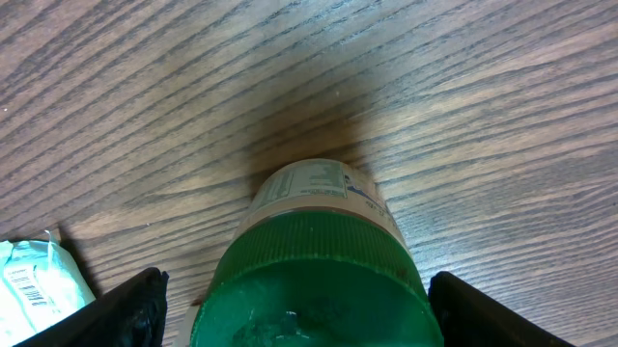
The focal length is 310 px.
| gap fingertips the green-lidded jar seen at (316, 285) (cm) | 2.7 |
